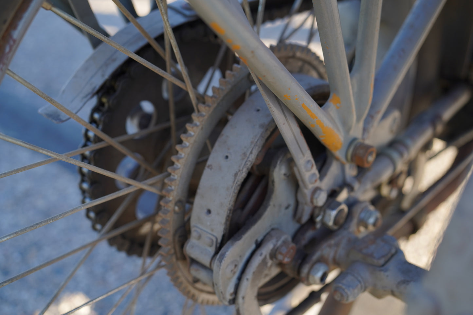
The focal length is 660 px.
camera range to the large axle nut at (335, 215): 54.3cm
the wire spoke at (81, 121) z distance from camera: 48.8cm
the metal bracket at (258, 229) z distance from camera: 51.2cm
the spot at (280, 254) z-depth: 51.3cm
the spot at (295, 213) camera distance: 54.4cm
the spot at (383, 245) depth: 54.1cm
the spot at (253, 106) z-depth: 50.7cm
